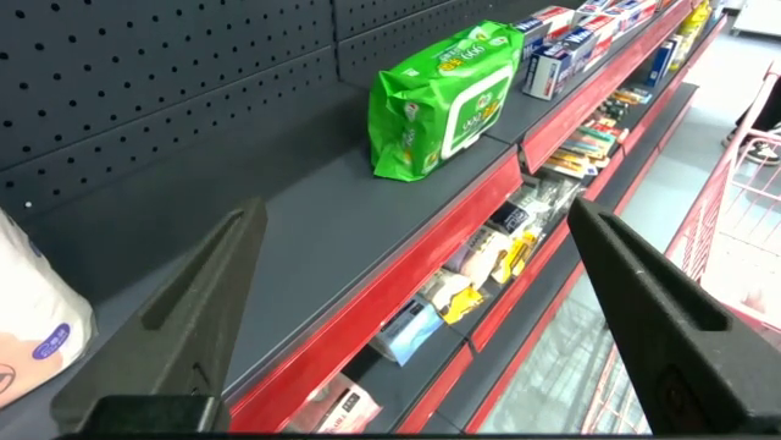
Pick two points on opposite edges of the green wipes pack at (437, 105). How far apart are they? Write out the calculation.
Real size ≈ 18.6 cm
Endpoints: (370, 140), (519, 64)
Size in the image = √((519 - 370)² + (140 - 64)²) = 167 px
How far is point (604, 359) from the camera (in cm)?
127.2
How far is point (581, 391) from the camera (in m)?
1.199
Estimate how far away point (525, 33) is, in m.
0.602
